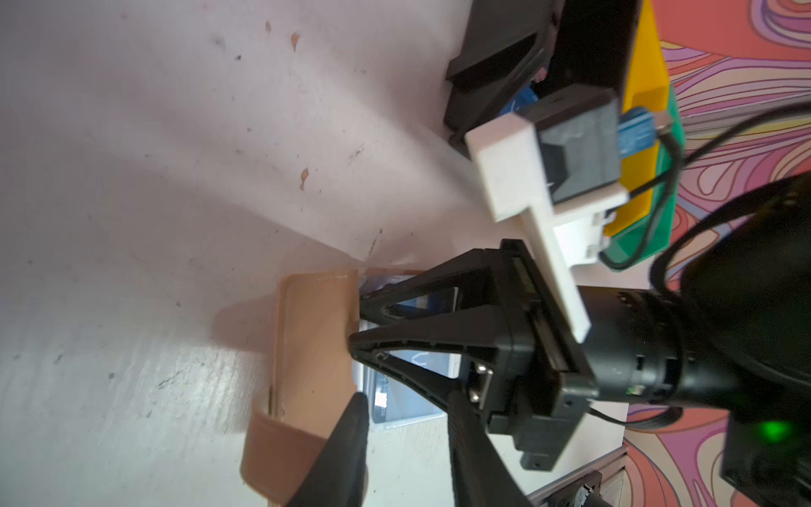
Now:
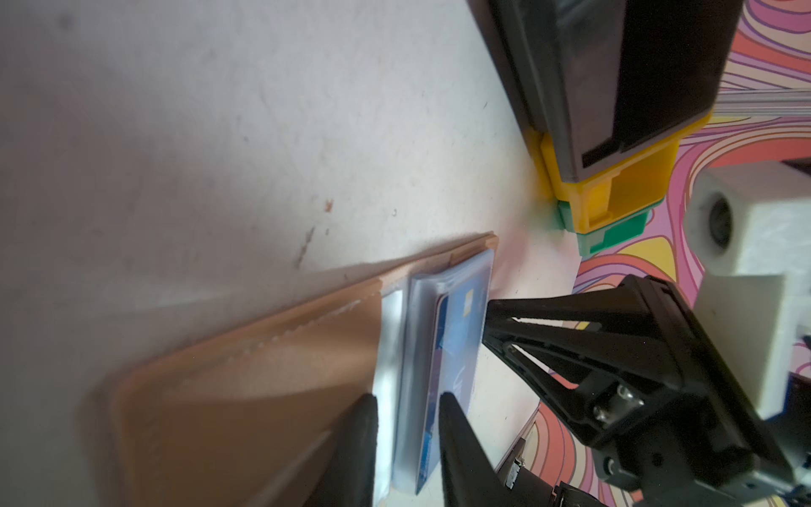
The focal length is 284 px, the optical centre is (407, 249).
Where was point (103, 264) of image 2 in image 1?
[324, 246]
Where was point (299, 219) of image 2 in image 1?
[371, 235]
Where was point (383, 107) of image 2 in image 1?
[401, 191]
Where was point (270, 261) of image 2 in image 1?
[362, 250]
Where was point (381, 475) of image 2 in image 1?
hidden
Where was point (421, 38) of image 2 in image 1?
[416, 162]
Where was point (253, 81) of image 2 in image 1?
[357, 194]
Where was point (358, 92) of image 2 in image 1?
[390, 189]
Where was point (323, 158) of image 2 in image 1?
[379, 213]
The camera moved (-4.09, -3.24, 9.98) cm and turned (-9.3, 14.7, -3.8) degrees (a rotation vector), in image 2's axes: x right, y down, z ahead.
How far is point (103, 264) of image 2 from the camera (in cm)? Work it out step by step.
Match in image 1: (324, 246)
Lens distortion: small
Without the rotation = (324, 246) rotated by (9.3, -14.7, 3.8) degrees = (236, 187)
Disparity in x = 236 - 103 = 133 px
Pixels from centre = 236 - 407 = -171 px
Depth = (focal length * move right - pixels from centre * move ahead) / disparity = (284 * (-4.09) - (-171) * 9.98) / 133 = (-1161.56 - (-1706.58)) / 133 = 545.02 / 133 = 4.1 cm
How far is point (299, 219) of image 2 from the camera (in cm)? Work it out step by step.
Match in image 1: (371, 235)
Lens distortion: small
Without the rotation = (371, 235) rotated by (9.3, -14.7, 3.8) degrees = (294, 180)
Disparity in y = 180 - 219 = -39 px
Pixels from centre = 180 - 249 = -69 px
Depth = (focal length * move down - pixels from centre * move ahead) / disparity = (284 * (-3.24) - (-69) * 9.98) / (-39) = (-920.16 - (-688.62)) / (-39) = -231.54 / (-39) = 5.9 cm
